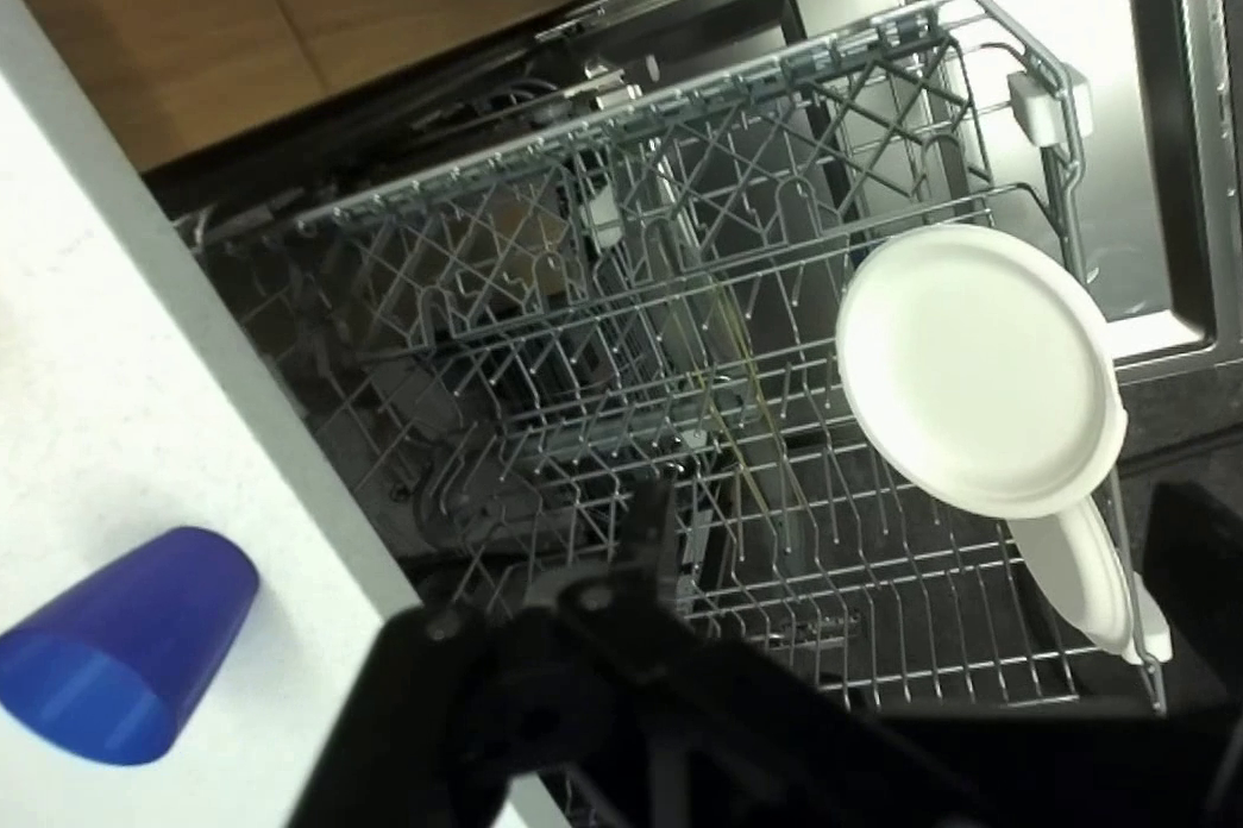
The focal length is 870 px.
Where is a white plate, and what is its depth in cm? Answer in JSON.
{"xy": [972, 350], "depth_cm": 50.2}
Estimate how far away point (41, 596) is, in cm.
45.5
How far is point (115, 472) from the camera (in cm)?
40.9
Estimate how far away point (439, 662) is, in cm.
10.1
